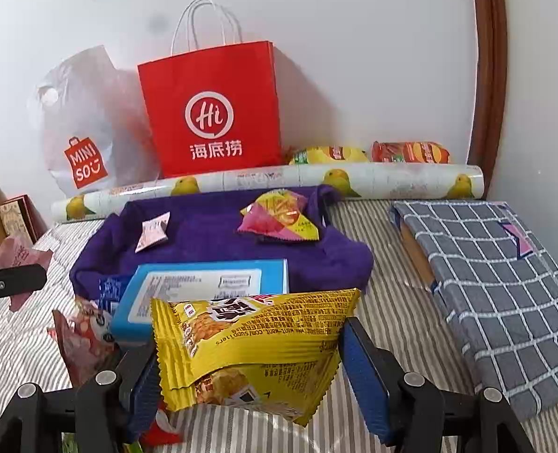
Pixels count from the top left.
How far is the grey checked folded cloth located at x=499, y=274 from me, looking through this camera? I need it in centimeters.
27.2cm
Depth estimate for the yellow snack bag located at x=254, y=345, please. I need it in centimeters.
8.6cm
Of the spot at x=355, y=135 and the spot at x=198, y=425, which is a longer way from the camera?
the spot at x=355, y=135
